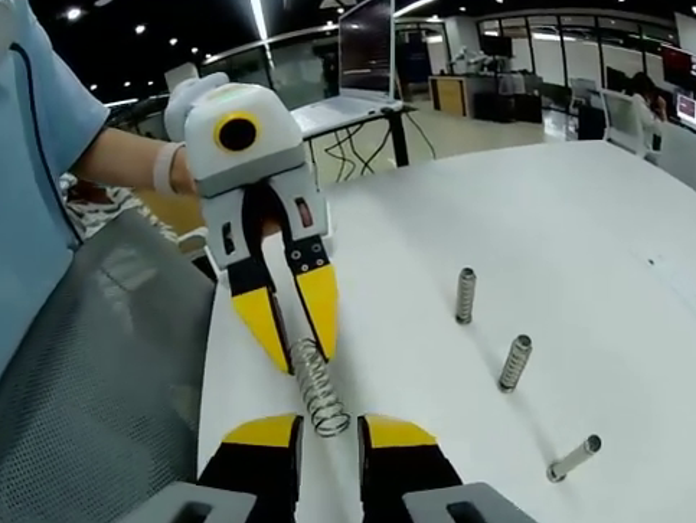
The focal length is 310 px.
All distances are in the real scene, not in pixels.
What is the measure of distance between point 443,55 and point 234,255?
6.248m

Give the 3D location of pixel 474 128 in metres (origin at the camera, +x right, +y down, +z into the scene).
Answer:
(1.746, -1.824, 3.650)

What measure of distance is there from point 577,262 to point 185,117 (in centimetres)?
42.5

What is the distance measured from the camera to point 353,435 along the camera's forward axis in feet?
0.664

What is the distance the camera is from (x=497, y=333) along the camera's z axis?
0.833 ft

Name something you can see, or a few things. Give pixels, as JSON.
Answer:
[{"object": "mesh chair", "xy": [81, 408]}]

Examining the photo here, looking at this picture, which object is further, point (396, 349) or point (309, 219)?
point (396, 349)

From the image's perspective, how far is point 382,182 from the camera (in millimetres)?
595

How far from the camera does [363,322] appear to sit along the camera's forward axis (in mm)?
300

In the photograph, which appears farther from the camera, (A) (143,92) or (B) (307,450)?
(A) (143,92)

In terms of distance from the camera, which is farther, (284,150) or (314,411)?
(284,150)

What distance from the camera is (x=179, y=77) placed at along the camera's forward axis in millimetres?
4290

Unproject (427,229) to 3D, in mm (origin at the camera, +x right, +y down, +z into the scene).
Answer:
(111, -45, 418)

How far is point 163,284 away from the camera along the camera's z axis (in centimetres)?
32.6

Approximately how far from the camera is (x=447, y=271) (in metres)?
0.338

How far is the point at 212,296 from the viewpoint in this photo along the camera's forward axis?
15.53 inches

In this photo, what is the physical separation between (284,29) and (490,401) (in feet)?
20.635

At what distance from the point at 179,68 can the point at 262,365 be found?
6.211 meters
